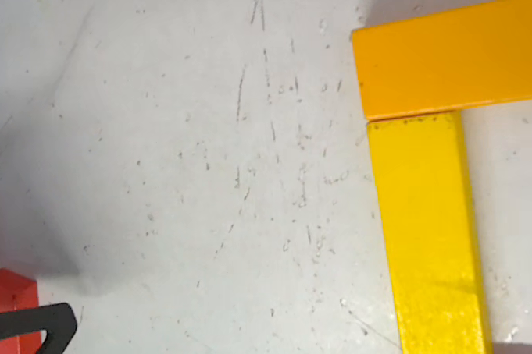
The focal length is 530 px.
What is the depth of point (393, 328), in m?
0.207
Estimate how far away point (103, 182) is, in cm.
25.6
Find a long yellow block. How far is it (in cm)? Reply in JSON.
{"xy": [419, 165], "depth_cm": 17.4}
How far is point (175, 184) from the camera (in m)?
0.238
